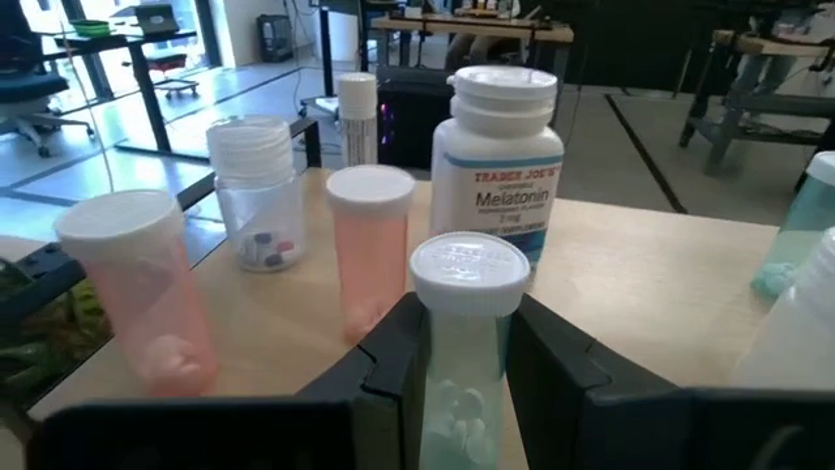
Of the white cap located at 471,268 and the white labelled bottle located at 497,145, the one with the larger depth is the white labelled bottle.
